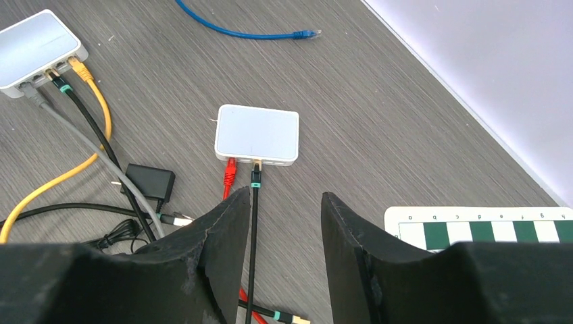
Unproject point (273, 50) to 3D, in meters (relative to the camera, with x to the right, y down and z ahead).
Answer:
(-0.022, -0.169, 0.437)

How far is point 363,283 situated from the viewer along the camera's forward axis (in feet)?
0.21

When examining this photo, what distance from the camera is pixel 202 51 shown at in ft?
1.36

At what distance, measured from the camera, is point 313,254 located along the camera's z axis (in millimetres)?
364

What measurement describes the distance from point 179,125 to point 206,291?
33.7 cm

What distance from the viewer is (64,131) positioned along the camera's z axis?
348 mm

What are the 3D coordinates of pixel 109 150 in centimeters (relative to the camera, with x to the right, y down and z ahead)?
(-19.9, -1.4, 32.4)

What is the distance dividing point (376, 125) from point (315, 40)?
16.4 centimetres

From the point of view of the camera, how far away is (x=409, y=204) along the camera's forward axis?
1.338 feet

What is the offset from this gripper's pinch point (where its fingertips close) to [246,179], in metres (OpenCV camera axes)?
(-0.050, 0.004, 0.224)

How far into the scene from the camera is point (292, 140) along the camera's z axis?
376 mm

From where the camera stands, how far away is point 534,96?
1.344 ft

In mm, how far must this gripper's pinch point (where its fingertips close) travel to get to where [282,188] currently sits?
231

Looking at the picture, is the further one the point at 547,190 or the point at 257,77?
the point at 547,190

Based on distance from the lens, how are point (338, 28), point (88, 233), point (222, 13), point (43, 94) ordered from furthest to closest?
point (338, 28), point (222, 13), point (43, 94), point (88, 233)

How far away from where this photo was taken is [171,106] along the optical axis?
38.2 cm

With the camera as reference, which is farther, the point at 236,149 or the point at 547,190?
the point at 547,190

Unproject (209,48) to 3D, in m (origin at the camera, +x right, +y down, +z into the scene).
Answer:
(-0.114, -0.165, 0.418)

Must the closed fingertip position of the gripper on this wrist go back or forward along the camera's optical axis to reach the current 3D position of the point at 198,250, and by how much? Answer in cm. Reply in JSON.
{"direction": "back", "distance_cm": 7.7}

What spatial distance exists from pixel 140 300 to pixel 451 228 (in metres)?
0.45

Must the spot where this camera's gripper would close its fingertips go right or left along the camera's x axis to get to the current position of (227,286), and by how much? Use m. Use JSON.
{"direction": "left", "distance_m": 0.017}

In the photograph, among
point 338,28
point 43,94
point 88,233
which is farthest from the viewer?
point 338,28

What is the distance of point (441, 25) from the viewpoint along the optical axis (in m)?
0.45

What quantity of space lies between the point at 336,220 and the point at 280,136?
28.2cm

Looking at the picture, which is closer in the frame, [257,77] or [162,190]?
[162,190]

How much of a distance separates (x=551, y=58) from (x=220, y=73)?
433 mm

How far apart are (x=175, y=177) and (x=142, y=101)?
11.2cm
